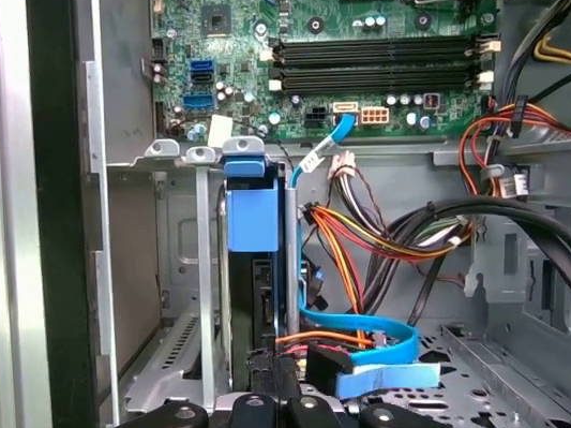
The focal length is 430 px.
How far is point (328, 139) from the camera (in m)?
0.265
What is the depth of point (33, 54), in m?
0.165
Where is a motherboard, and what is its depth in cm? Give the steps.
Location: (280, 41)
Opposite edges: (153, 45), (498, 45)
Span in pixels = 498 - 153 = 345 px
Real span ~ 23.8 cm
Distance from the camera = focal length * real span / span in pixels = 430 * 23.8 / 345 = 29.7 cm
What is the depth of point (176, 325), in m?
0.315
